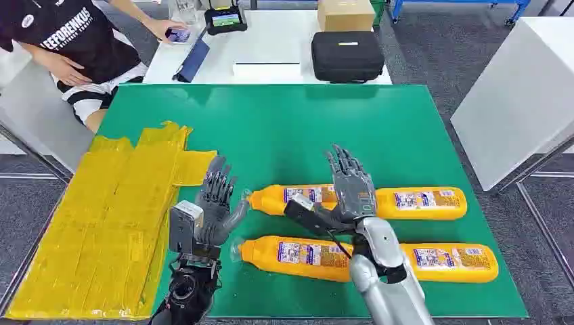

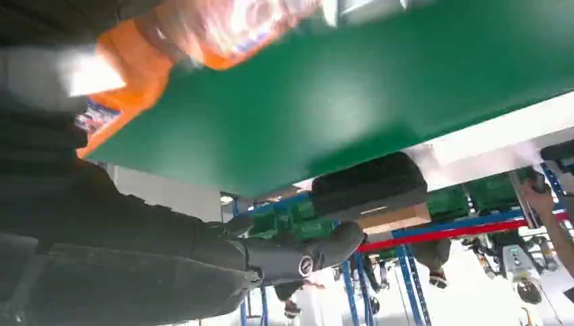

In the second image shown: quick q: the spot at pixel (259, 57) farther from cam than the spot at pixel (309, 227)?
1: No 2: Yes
1
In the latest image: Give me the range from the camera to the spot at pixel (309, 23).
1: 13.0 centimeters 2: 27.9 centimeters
2
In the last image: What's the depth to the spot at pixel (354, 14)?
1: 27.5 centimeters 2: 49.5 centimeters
1
